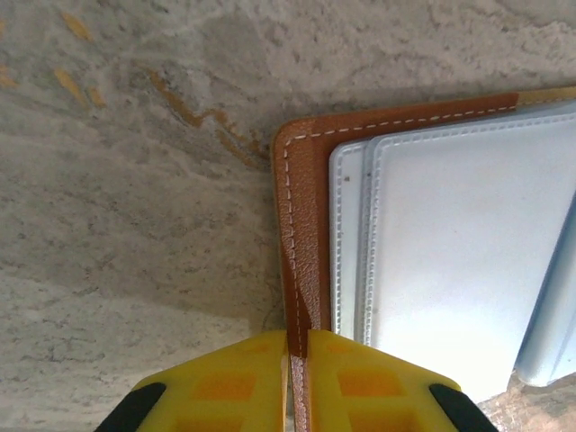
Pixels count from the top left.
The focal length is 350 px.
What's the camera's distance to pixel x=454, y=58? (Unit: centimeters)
The camera is 7.5cm from pixel x=454, y=58.

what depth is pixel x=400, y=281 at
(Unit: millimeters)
Roughly 88mm.

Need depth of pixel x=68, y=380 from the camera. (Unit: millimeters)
The camera is 87mm from pixel x=68, y=380.

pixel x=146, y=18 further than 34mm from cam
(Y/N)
Y

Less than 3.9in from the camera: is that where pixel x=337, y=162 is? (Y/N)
Y

